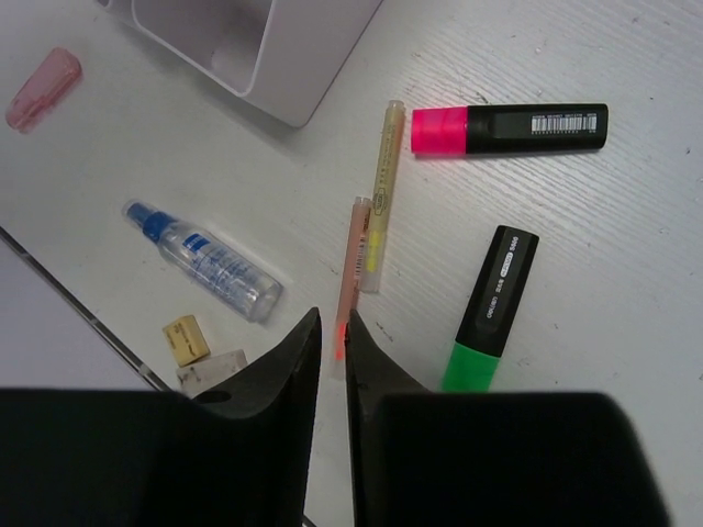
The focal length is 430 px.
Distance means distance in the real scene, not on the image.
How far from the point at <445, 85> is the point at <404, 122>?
1.3 in.
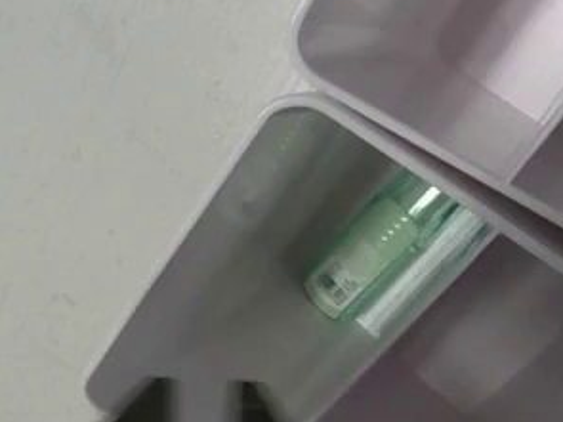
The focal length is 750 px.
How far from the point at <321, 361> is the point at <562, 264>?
4.2 in.
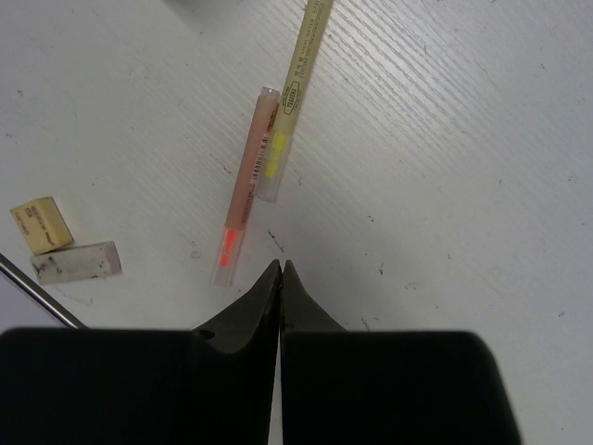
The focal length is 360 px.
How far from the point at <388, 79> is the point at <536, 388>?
8.3 in.
